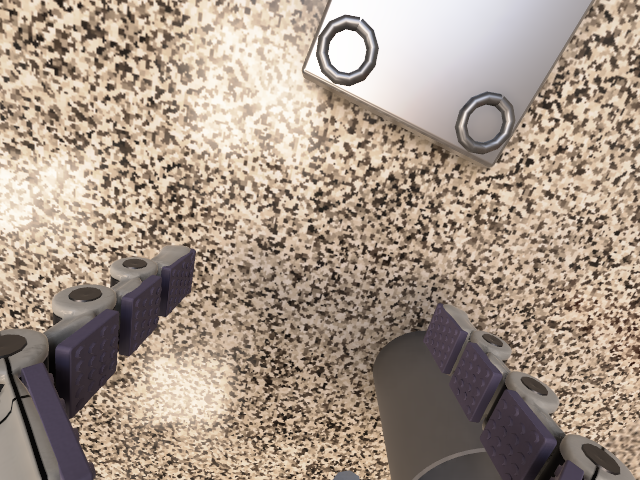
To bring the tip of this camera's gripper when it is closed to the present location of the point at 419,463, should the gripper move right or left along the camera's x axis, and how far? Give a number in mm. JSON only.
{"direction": "right", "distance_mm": 52}

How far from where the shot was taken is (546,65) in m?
0.17

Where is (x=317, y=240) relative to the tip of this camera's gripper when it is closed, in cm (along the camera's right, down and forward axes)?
(0.0, -2.7, 7.1)

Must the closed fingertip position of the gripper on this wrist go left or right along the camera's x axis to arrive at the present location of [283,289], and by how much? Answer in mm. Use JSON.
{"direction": "left", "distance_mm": 25}

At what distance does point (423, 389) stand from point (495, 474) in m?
0.08

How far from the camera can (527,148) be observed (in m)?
0.20

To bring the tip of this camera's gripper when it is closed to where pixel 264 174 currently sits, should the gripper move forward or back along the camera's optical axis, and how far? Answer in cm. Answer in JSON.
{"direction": "forward", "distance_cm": 5.6}

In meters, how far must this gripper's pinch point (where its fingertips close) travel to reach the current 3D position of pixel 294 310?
0.09

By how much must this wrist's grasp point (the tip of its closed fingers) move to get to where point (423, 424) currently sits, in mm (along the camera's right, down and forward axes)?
(59, 74, 20)

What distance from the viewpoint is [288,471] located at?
287mm

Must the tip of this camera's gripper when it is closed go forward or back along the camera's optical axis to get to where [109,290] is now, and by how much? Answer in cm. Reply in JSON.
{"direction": "back", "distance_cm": 5.4}

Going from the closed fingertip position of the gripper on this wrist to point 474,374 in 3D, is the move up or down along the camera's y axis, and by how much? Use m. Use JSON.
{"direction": "down", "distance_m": 0.022}

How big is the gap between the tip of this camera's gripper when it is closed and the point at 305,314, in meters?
0.09

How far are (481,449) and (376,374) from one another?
3.90 inches

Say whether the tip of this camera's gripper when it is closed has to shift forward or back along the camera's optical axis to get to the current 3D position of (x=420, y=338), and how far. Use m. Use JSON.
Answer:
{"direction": "forward", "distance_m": 0.084}

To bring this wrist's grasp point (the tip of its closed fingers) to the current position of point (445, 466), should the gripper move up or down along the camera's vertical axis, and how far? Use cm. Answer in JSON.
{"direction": "down", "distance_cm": 13.2}

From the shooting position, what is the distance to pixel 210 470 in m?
0.29

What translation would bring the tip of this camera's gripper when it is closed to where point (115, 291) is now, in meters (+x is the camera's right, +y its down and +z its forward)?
(-0.062, -0.011, -0.051)

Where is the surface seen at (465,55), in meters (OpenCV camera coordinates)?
(0.080, -0.102, 0.169)

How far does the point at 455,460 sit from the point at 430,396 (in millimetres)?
79
